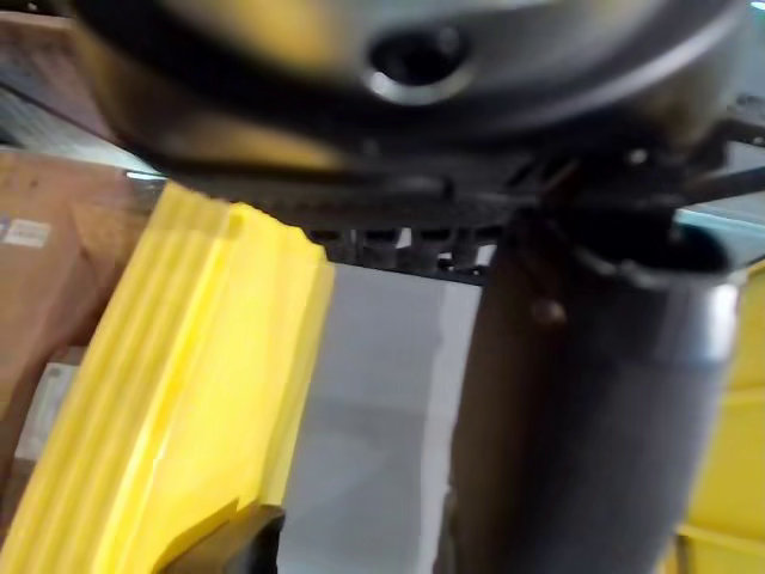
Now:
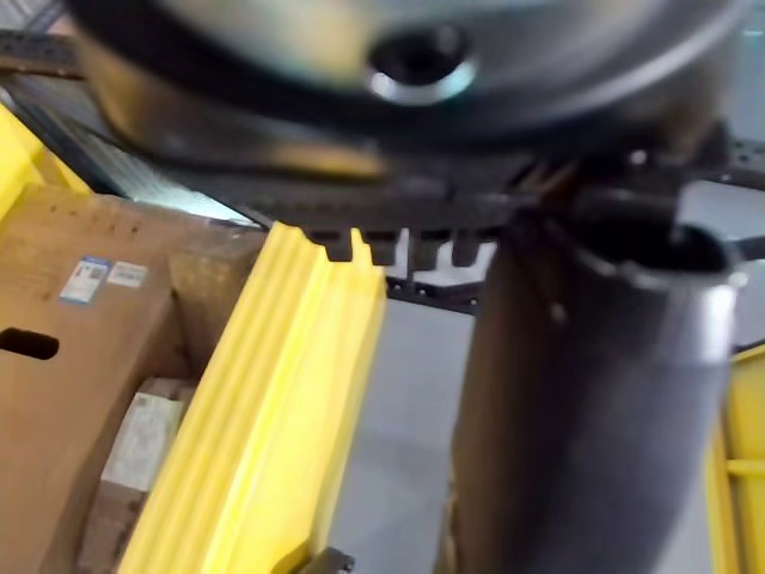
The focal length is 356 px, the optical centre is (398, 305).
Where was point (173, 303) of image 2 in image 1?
[84, 262]
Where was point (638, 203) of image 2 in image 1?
on the gripper
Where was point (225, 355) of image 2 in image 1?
[125, 300]
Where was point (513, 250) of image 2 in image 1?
on the gripper
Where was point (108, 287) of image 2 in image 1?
[6, 248]
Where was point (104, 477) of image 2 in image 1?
[19, 455]
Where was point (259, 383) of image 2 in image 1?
[169, 329]
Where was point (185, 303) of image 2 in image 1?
[98, 263]
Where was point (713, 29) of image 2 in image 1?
on the gripper
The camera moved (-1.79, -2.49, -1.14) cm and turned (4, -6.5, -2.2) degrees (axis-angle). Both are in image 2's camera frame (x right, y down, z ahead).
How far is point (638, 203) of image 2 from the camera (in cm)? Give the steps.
In image 1: it moves with the camera, so can't triangulate
Depth: about 4.9 cm
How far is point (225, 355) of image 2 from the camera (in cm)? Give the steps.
In image 1: (125, 300)
Lens distortion: small
With the camera's turn undone = (125, 300) rotated by (-4, 6.5, 2.2) degrees = (184, 315)
Shift in x = 184 - 225 = -41 px
Pixels from centre = 184 - 398 = -214 px
Depth = (focal length * move right - pixels from centre * move ahead) / shift = (356 * (-1.79) - (-214) * (-1.14)) / (-41) = (-637.24 - 243.96) / (-41) = -881.2 / (-41) = 21.5 cm
